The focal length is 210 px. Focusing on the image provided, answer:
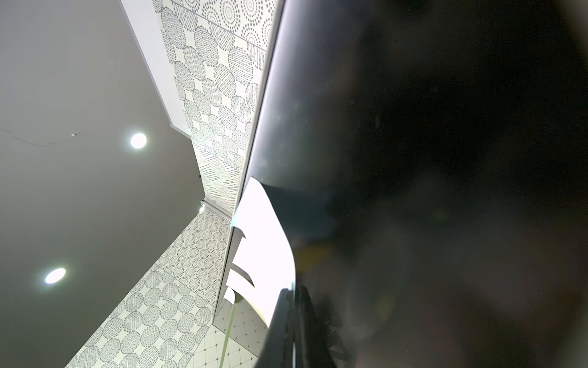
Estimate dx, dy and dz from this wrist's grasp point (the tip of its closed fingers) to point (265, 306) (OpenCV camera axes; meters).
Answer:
(-0.024, 0.059, 0.097)

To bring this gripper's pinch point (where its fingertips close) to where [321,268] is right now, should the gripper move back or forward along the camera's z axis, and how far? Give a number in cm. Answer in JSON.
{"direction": "forward", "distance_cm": 2.6}

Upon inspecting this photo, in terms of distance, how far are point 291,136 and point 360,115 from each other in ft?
0.086

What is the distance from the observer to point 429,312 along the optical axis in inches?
3.98

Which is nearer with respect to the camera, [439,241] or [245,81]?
[439,241]

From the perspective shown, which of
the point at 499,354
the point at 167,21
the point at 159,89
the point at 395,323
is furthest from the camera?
the point at 159,89

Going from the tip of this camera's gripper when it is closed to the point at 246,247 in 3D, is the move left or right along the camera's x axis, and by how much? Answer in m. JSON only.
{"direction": "left", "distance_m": 0.033}

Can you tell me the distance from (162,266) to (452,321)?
41.89 inches

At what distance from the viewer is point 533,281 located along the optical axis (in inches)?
2.67

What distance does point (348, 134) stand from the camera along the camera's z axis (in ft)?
0.222

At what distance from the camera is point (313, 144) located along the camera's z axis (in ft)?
0.249

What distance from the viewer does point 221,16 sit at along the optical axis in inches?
14.33

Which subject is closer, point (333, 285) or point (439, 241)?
point (439, 241)

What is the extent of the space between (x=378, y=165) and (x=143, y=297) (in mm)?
1081

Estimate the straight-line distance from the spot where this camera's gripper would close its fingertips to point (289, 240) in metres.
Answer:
0.030

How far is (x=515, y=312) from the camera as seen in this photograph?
78mm

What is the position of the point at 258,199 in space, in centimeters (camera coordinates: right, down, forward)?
(-1.7, 0.9, 10.7)

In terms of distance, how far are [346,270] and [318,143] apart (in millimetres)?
71

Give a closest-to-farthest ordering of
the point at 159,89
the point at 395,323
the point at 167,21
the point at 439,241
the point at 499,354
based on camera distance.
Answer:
the point at 439,241, the point at 499,354, the point at 395,323, the point at 167,21, the point at 159,89

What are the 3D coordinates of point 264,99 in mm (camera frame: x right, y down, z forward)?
(-10, -27, 74)

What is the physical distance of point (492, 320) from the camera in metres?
0.086

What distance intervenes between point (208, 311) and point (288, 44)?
1019mm

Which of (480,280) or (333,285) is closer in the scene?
(480,280)

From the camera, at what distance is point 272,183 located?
97 mm

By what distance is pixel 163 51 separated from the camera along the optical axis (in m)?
0.641

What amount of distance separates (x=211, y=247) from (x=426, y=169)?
1.056 m

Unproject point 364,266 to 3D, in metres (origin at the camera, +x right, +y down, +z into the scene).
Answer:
(0.037, 0.040, 0.102)
